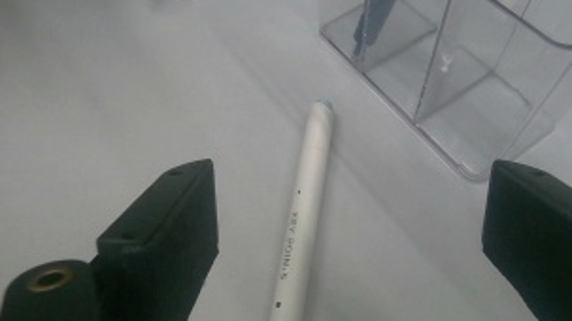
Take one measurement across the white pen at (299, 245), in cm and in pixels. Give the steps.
Actual size ≈ 1.3 cm
Edges: (283, 242), (314, 248)
Size in pixels = √((314 − 283)² + (248 − 242)²) = 32 px
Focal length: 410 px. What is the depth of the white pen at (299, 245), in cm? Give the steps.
Distance from the camera = focal length × actual size / size in pixels = 410 × 1.3 / 32 = 16.7 cm
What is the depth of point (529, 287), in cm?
8.2
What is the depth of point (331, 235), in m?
0.18
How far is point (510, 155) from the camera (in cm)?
18.9
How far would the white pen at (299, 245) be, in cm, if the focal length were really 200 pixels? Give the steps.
Distance from the camera = focal length × actual size / size in pixels = 200 × 1.3 / 32 = 8.1 cm
